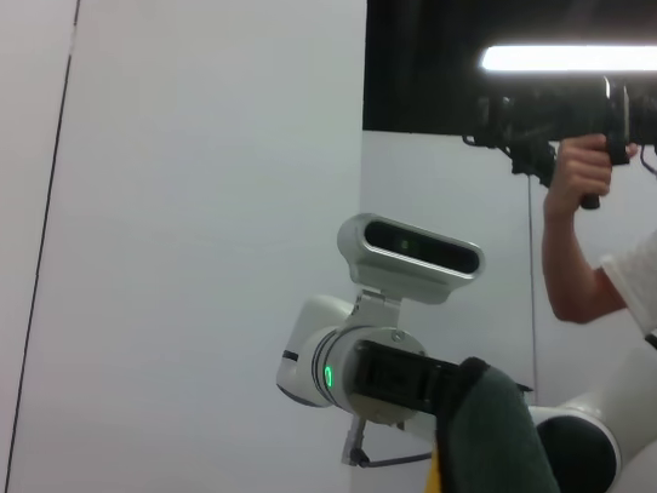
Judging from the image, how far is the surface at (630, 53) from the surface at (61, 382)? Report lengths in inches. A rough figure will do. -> Approximately 139 in.
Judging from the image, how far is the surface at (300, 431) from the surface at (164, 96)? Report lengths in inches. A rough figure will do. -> Approximately 18 in.
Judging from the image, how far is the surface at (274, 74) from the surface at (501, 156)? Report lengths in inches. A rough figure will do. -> Approximately 26 in.
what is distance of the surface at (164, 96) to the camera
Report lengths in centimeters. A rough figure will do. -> Approximately 97 cm.
